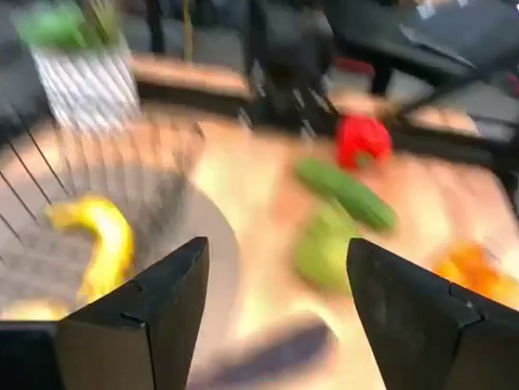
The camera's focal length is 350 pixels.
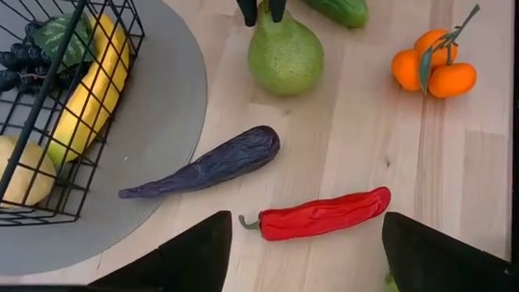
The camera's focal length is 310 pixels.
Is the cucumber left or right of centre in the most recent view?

Right

